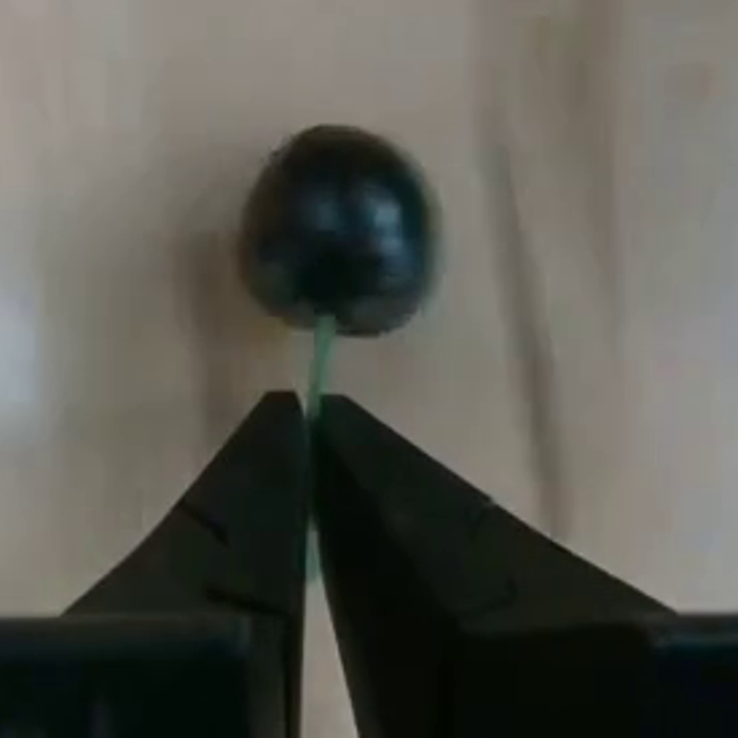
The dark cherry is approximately 24 millimeters in width.
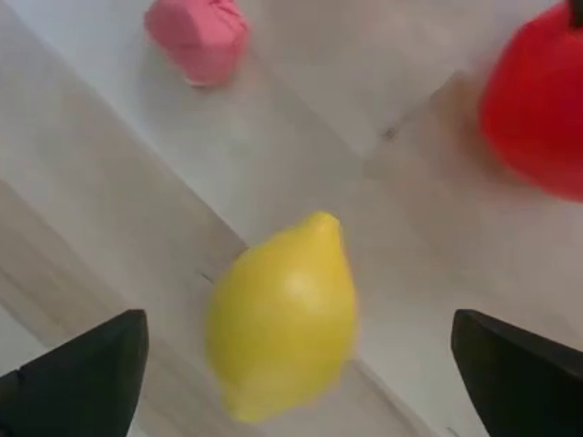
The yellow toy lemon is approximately 44 millimeters in width.
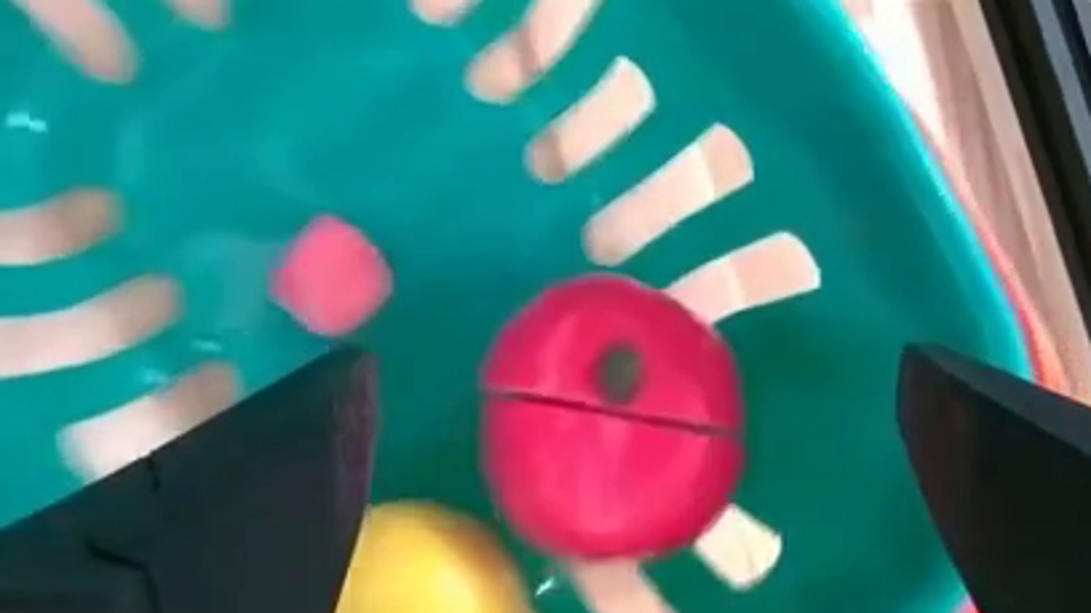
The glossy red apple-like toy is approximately 53 millimeters in width.
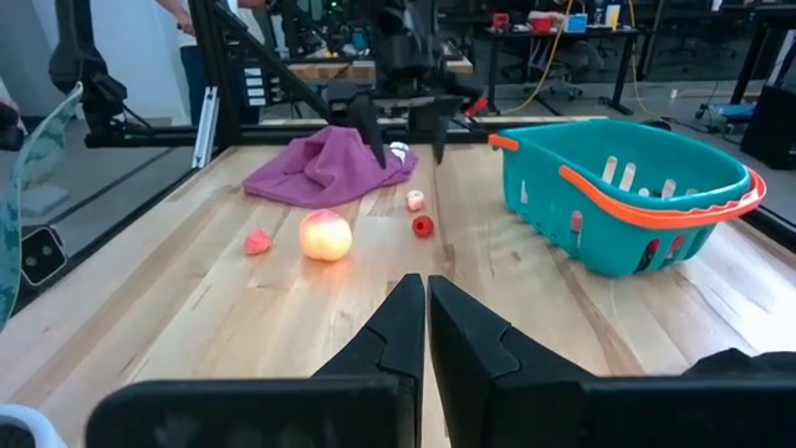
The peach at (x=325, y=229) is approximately 50 millimeters in width.
